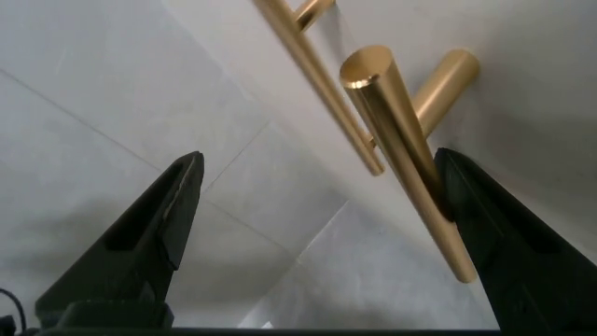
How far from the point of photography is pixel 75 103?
0.449 metres

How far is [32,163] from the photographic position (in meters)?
0.455

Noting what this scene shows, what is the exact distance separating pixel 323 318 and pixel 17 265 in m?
0.642

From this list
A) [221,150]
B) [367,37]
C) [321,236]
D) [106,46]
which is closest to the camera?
[367,37]

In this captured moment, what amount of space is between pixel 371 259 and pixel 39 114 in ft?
2.358

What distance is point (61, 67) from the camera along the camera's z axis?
423 millimetres

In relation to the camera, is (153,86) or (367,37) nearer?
(367,37)

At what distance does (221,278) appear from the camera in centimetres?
78.3

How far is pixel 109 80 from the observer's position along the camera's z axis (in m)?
0.459

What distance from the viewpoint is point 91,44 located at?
43.0 centimetres

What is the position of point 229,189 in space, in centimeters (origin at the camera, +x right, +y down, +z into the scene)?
(-14.3, 4.8, 66.5)

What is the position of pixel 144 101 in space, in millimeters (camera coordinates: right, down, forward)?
(-247, -108, 496)

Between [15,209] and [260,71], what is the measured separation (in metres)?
0.443

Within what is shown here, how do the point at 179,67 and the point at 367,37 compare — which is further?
the point at 179,67

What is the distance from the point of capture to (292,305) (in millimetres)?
842

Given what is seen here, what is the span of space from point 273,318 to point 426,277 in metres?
0.441

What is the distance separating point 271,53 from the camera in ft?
1.010
